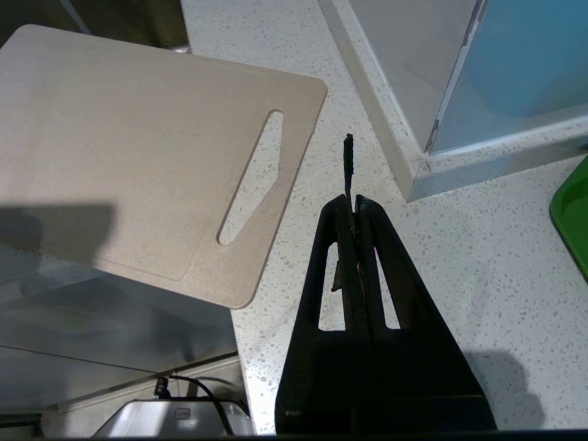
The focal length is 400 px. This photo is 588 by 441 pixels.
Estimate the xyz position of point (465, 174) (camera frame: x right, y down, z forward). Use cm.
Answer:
(14.2, -3.8, 32.2)

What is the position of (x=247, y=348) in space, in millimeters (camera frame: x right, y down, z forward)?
(-35, 96, 298)

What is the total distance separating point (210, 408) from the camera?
0.862 metres

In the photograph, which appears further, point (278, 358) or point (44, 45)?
point (44, 45)

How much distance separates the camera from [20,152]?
39.8cm

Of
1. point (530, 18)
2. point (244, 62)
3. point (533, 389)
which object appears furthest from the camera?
point (244, 62)

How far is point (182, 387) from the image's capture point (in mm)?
1016

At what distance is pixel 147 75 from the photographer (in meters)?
0.428

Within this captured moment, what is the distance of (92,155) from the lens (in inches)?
15.30

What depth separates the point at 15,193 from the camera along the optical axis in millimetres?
378

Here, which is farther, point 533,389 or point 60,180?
point 60,180

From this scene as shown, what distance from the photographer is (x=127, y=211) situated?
35.8cm

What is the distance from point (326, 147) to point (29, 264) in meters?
0.279

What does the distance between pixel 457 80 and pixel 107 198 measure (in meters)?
0.304

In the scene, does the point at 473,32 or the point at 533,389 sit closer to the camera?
the point at 473,32

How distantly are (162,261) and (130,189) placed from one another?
81 mm

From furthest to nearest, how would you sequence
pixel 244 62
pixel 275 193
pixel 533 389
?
pixel 244 62 → pixel 275 193 → pixel 533 389

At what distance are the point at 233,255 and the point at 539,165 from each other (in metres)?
0.281

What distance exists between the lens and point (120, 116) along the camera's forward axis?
1.336 ft

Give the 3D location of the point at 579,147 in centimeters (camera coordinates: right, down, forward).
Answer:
(25.0, -6.4, 33.0)

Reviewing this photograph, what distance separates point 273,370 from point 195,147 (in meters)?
0.215

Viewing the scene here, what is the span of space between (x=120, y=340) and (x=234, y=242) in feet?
1.421

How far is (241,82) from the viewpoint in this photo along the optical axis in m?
0.412
